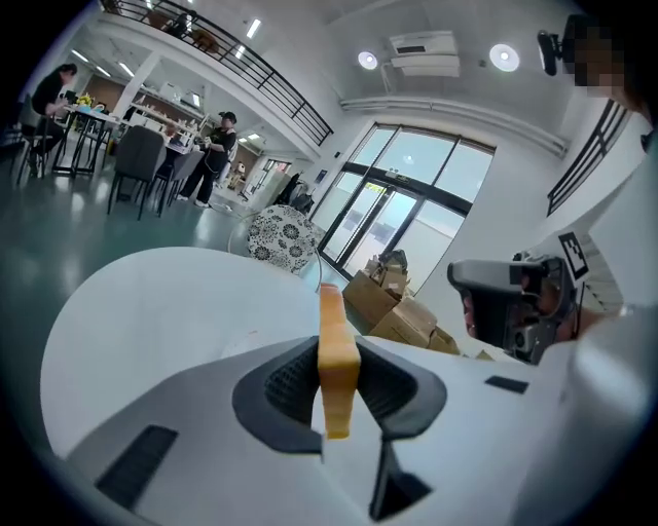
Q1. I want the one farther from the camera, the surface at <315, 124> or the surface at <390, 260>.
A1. surface at <315, 124>

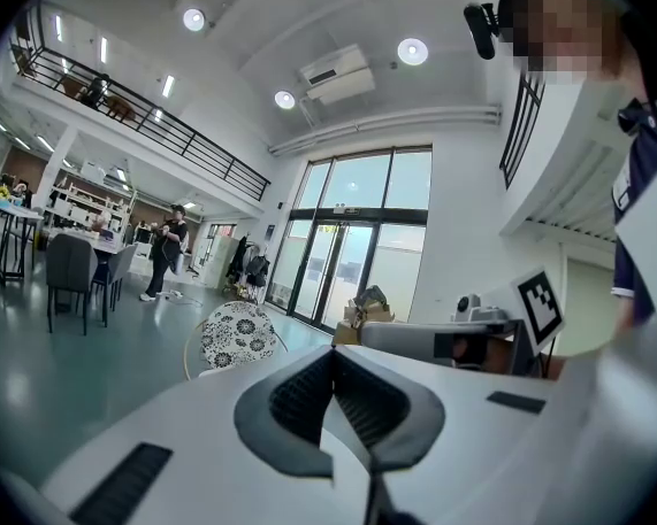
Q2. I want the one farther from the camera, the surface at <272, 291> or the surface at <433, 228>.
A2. surface at <272, 291>

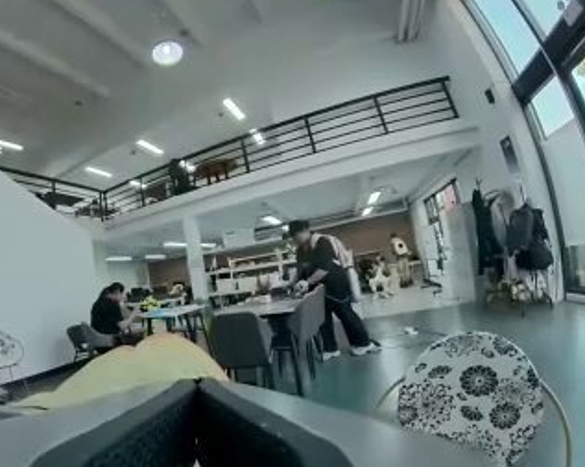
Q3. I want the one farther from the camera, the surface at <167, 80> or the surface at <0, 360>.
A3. surface at <167, 80>

